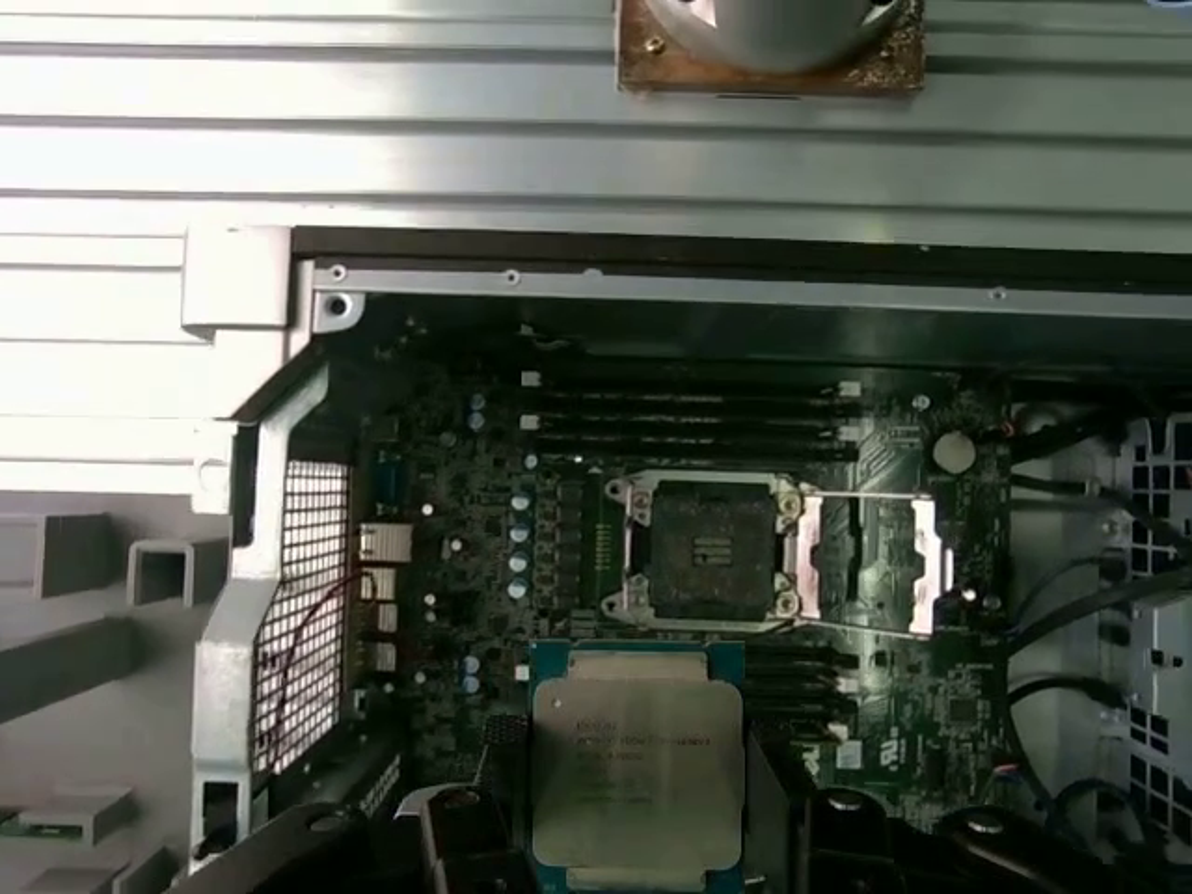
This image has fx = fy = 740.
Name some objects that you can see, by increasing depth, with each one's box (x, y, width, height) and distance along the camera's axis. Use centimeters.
gray plastic part: [183, 225, 108, 112]; 20.9 cm
gray plastic part: [0, 618, 138, 105]; 31.9 cm
black cable: [1009, 568, 183, 86]; 32.4 cm
gray plastic part: [0, 514, 117, 91]; 33.3 cm
black cable: [1000, 693, 86, 156]; 33.5 cm
black cable: [1009, 473, 183, 86]; 33.6 cm
gray plastic part: [127, 538, 102, 69]; 34.6 cm
gray plastic part: [19, 786, 115, 61]; 34.8 cm
green computer motherboard: [356, 350, 653, 477]; 35.5 cm
black cable: [1054, 779, 110, 72]; 35.5 cm
black cable: [1008, 674, 121, 36]; 36.0 cm
black cable: [1009, 406, 131, 58]; 36.3 cm

